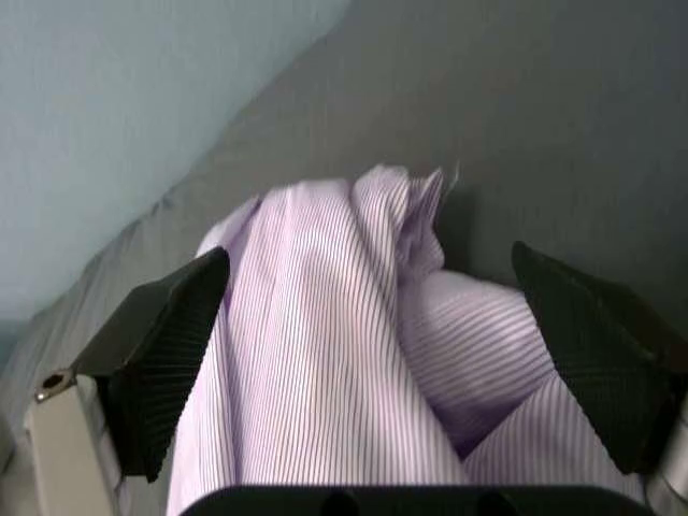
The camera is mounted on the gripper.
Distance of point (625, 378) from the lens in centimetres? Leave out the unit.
7.8

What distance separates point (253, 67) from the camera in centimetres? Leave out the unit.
47.7

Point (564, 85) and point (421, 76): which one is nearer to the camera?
point (564, 85)

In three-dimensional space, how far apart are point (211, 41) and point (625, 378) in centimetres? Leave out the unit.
49.6

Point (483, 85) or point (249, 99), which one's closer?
point (483, 85)

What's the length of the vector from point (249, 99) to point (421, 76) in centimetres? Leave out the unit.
30.9

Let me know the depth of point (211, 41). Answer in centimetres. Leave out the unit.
44.9

